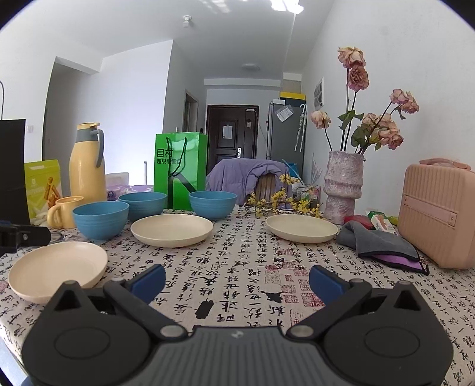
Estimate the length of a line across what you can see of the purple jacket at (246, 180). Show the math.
Real size: about 25.1 cm
Opposite edges: (246, 196), (247, 158)
Size in the image = sqrt((247 - 246)^2 + (196 - 158)^2) = 38 px
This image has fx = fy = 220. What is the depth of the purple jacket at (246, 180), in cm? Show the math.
Depth = focal length * real size / size in the image = 220 * 25.1 / 38 = 145.3 cm
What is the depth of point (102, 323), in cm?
5.1
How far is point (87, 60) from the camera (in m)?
2.20
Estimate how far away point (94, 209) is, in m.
0.50
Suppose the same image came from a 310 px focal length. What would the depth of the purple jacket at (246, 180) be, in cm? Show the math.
Depth = focal length * real size / size in the image = 310 * 25.1 / 38 = 204.8 cm
